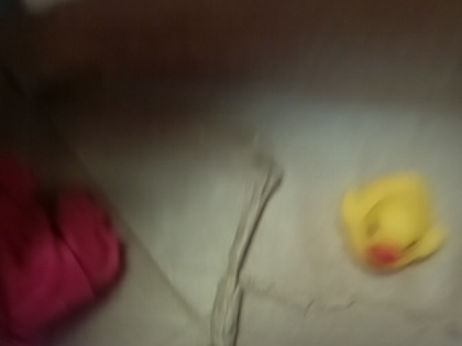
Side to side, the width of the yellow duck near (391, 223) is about 32mm.
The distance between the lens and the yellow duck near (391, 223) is 146mm.
